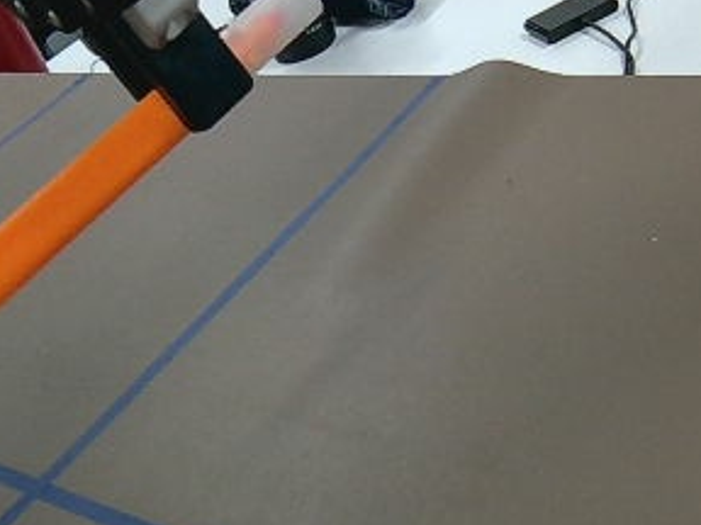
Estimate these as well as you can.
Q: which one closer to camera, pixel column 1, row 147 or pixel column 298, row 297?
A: pixel column 298, row 297
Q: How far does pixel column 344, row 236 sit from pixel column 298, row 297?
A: 5.5 cm
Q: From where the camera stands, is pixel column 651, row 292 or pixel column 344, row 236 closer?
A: pixel column 651, row 292
